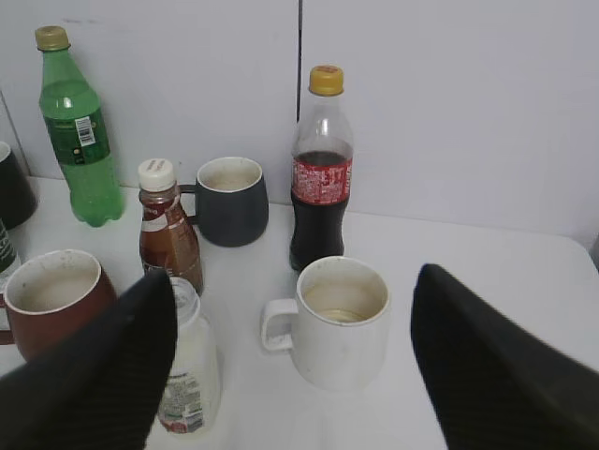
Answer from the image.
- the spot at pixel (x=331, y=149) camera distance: 415 millimetres
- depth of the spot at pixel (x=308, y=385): 407 millimetres
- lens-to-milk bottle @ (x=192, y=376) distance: 322 millimetres
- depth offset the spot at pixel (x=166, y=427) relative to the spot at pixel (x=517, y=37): -101 millimetres
